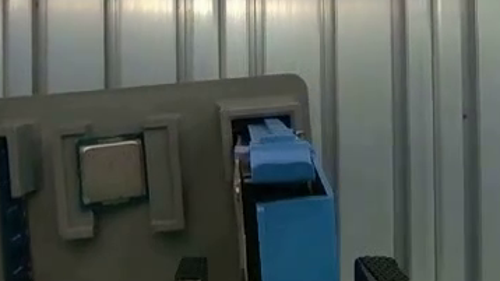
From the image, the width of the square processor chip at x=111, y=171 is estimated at 3.2 centimetres.
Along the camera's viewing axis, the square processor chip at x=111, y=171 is 28.6 centimetres out.
